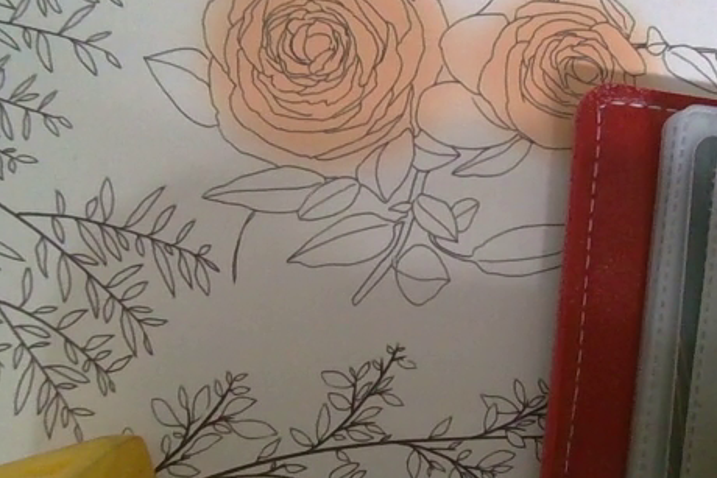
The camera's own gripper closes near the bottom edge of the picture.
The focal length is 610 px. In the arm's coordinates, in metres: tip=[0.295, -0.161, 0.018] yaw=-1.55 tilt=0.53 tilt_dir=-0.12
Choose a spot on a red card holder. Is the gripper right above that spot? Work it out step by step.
Red card holder: at (621, 119)
Where the gripper would land: (450, 449)
Offset right in the image ≈ 0.027 m
Offset up in the image ≈ 0.053 m
Image right, in the arm's axes = (cos(yaw), sin(yaw)) = (cos(-1.55), sin(-1.55)) = (0.021, -1.000)
Image up, in the arm's axes = (-sin(yaw), cos(yaw)) = (1.000, 0.021)
Move = offset right × image right + offset up × image up = 0.027 × (0.021, -1.000) + 0.053 × (1.000, 0.021) = (0.054, -0.026) m
New position = tip + move = (0.295, -0.161) + (0.054, -0.026) = (0.349, -0.187) m
Distance to move = √(0.054² + (-0.026)²) = 0.060 m
Lined up (within 0.02 m)? 0.060 ≥ 0.02, so no
